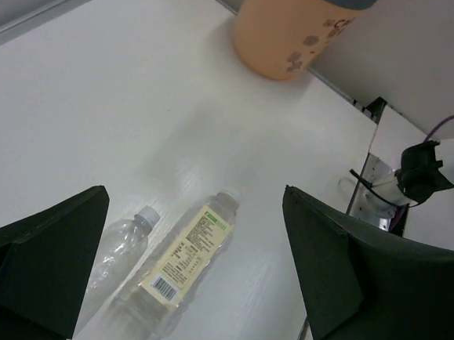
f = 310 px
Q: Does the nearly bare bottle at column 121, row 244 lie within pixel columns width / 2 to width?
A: no
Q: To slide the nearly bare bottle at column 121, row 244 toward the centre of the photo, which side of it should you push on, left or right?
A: left
